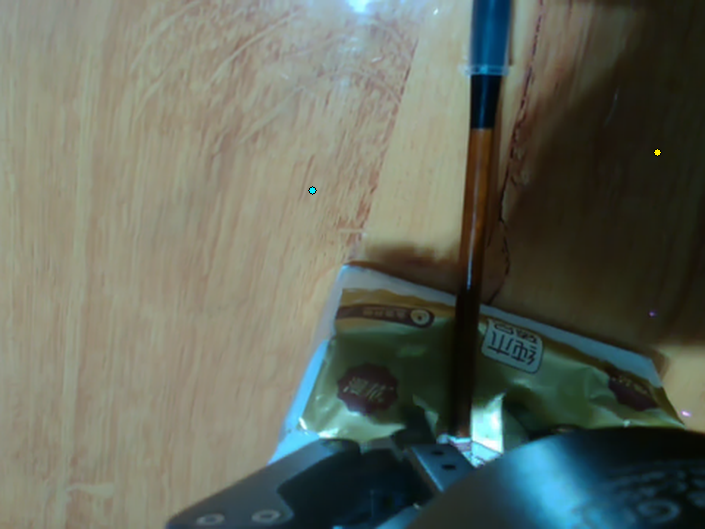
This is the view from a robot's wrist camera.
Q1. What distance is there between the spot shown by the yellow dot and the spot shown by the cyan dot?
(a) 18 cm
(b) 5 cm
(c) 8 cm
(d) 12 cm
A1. d

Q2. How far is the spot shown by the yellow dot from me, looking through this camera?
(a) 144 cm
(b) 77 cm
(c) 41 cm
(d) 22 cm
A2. d

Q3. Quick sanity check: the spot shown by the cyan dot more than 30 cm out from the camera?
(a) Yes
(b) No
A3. b

